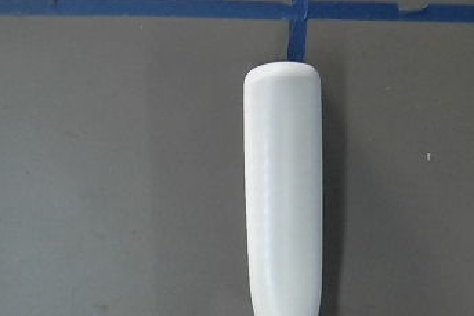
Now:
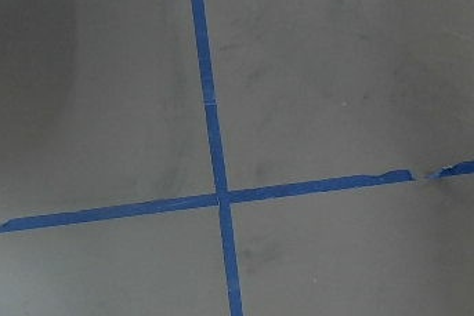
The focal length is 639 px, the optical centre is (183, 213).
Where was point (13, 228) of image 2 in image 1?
[429, 18]
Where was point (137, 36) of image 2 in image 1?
out of view
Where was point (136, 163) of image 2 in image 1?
out of view
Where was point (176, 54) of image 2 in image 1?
out of view
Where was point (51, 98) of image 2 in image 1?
out of view
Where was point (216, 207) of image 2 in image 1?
out of view
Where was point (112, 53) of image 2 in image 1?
out of view
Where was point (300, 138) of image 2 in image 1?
out of view
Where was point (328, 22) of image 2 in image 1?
out of view
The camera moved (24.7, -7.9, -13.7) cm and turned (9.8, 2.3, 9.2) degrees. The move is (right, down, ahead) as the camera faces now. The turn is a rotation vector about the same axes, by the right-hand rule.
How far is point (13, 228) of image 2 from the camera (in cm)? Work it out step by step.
In image 1: (429, 18)
Lens distortion: small
Corrected for the turn = (429, 18) rotated by (-9.8, -2.3, -9.2) degrees = (367, 102)
Parallax in x = 367 - 13 = 354 px
Pixels from centre = 367 - 183 = 184 px
Depth = (focal length × move right - pixels from centre × move ahead) / parallax = (639 × 24.7 - 184 × (-13.7)) / 354 = (15783.3 - (-2520.8)) / 354 = 18304.1 / 354 = 51.7 cm
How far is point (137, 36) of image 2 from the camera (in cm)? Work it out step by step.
In image 1: out of view, so can't triangulate
Depth ≈ 51.4 cm
